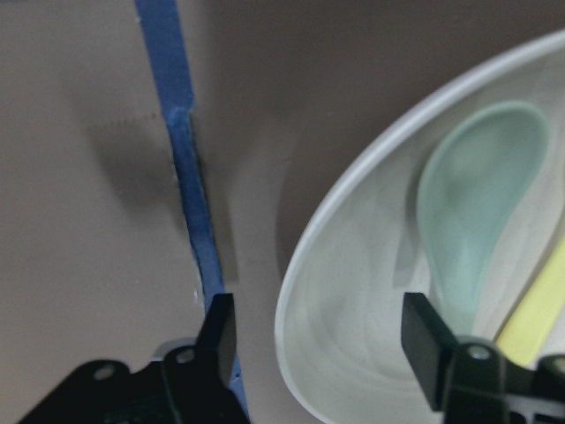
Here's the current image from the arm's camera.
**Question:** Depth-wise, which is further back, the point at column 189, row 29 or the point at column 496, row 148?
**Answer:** The point at column 496, row 148, I'd say.

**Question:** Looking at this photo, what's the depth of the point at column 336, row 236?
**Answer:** 15.4 cm from the camera.

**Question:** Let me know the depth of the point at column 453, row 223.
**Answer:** Somewhere near 15.5 cm.

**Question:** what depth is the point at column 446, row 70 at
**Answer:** About 12.3 cm from the camera.

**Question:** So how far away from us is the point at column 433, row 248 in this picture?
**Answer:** Maybe 16.0 cm.

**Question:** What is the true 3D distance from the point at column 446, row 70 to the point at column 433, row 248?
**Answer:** ~6.8 cm

